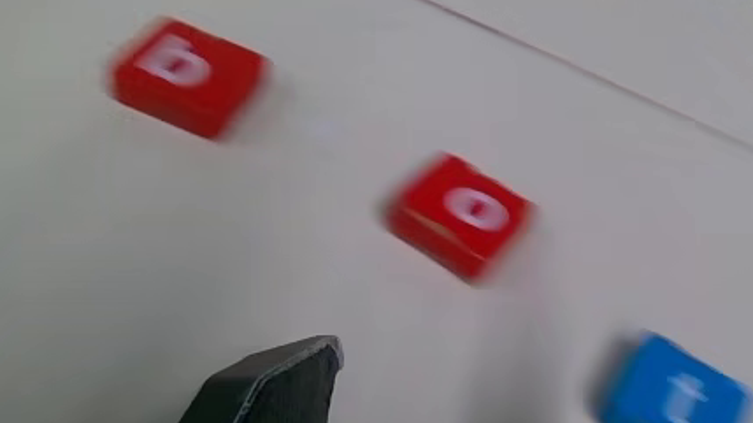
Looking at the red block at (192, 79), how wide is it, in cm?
3.4 centimetres

